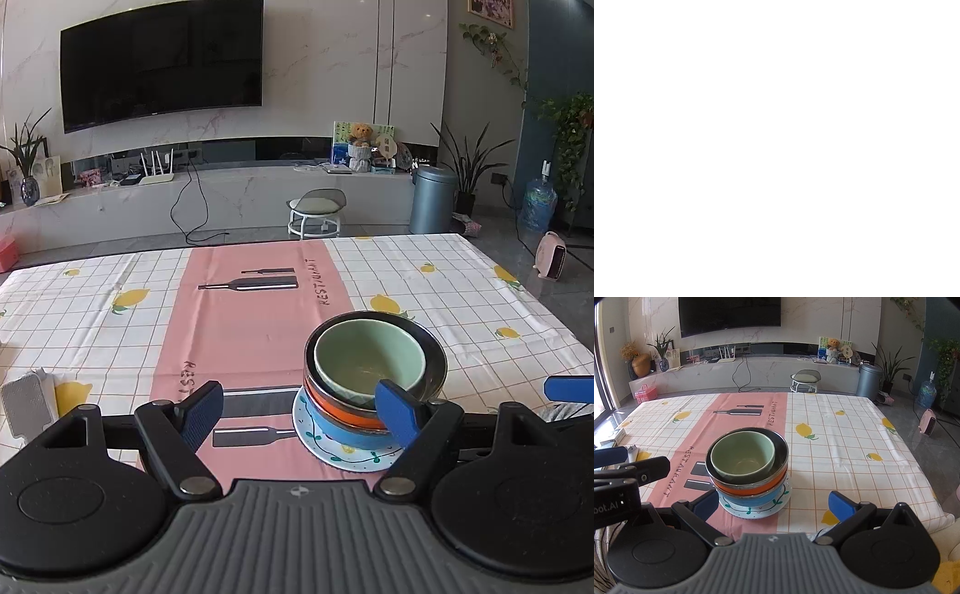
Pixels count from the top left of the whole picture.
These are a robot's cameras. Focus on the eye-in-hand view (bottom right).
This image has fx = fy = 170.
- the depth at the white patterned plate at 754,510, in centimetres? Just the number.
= 28.5
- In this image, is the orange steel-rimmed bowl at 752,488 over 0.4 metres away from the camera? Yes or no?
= no
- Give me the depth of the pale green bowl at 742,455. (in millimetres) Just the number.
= 290
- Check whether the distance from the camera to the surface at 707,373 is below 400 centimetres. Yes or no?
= yes
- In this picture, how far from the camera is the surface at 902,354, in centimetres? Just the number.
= 147.6
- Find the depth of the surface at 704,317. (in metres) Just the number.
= 1.388
